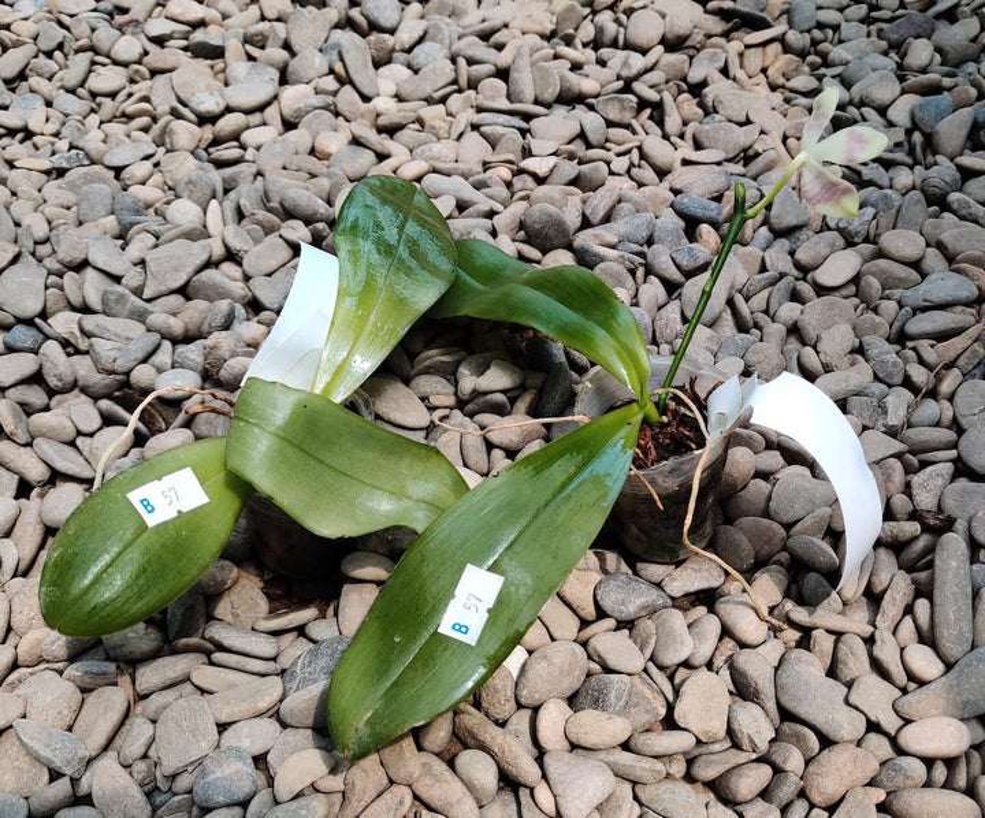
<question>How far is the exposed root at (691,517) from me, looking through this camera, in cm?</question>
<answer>77.0</answer>
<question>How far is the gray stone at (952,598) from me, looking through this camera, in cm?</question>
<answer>77.7</answer>
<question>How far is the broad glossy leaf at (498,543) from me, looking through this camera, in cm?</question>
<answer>70.1</answer>
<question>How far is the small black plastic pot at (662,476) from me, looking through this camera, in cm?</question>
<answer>77.0</answer>
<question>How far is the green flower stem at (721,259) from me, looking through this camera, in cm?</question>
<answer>77.2</answer>
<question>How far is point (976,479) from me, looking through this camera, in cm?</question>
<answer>85.1</answer>
